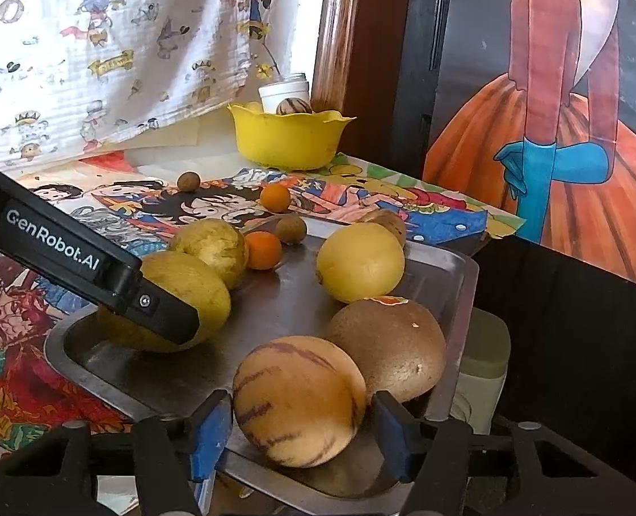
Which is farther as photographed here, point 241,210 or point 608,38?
point 608,38

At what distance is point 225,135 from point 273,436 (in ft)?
2.339

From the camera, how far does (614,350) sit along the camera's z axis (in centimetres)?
78.6

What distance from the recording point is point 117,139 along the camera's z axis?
1.844 feet

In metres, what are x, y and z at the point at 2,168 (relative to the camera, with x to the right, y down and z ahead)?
(-0.401, -0.127, 0.427)

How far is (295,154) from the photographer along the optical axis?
659 millimetres

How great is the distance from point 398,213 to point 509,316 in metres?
0.607

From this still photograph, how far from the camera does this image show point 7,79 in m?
0.381

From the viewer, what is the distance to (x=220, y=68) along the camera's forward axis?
662mm

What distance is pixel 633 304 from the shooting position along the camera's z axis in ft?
2.437

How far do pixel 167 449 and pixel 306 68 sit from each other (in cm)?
84.3

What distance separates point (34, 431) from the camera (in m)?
0.139

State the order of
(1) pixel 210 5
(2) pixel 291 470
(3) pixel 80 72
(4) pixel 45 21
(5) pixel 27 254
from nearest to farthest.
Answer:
(5) pixel 27 254, (2) pixel 291 470, (4) pixel 45 21, (3) pixel 80 72, (1) pixel 210 5

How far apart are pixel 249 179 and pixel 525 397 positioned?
2.782 feet

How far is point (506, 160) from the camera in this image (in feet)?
2.758

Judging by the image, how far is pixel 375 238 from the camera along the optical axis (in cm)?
27.6

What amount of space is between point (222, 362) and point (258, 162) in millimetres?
515

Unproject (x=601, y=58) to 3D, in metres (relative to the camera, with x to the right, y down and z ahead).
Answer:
(0.581, -0.426, 0.658)

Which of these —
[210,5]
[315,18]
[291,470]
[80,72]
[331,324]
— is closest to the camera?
[291,470]

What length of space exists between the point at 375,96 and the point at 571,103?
0.424m

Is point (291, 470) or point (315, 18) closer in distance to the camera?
point (291, 470)

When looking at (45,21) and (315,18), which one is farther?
(315,18)

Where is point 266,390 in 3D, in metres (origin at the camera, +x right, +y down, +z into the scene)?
(-0.016, 0.042, 0.130)
